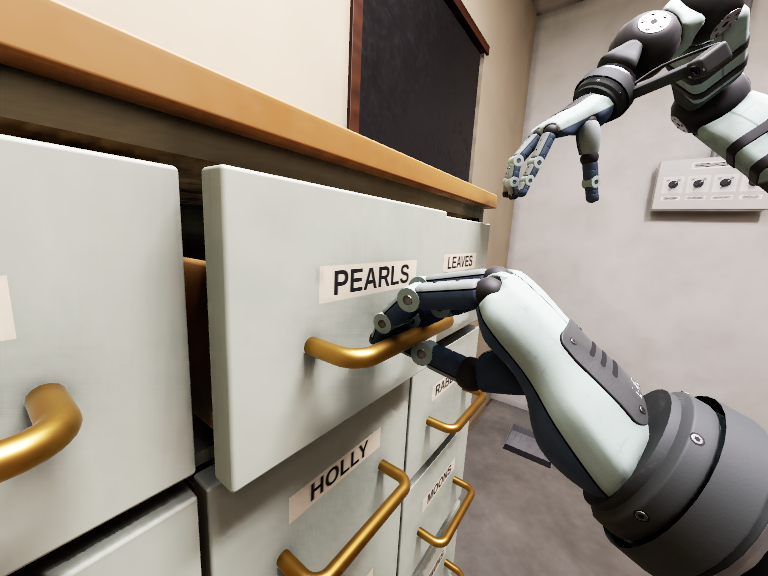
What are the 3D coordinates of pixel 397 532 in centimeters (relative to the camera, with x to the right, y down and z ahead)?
(1.5, 27.1, 34.3)

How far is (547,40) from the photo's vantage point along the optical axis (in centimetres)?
185.3

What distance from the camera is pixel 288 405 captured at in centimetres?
15.7

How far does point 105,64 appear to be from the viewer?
10.6 cm

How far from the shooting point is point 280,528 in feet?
0.654

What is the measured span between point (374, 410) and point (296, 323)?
0.150 m

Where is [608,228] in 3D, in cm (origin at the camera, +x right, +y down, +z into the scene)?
(128.9, -34.2, 177.7)

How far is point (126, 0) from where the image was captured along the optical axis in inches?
16.13

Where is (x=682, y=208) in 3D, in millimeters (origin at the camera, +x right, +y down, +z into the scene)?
(1470, -392, 1525)

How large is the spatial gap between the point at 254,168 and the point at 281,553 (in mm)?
242

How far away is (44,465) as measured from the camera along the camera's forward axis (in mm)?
106

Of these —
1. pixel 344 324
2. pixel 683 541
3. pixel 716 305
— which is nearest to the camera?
pixel 683 541

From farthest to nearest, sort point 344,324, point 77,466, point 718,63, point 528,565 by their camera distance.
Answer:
1. point 528,565
2. point 718,63
3. point 344,324
4. point 77,466

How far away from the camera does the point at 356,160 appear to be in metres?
0.212

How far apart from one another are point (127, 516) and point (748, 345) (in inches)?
91.97

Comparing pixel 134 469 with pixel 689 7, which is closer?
pixel 134 469

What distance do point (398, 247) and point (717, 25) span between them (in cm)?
47.0

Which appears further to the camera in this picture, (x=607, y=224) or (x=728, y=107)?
(x=607, y=224)

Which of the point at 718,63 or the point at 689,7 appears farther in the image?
the point at 689,7

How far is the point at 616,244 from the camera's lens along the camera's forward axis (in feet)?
5.785

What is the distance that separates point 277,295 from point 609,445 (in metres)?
0.141

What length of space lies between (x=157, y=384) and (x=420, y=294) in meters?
0.121

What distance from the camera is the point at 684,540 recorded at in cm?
9.0
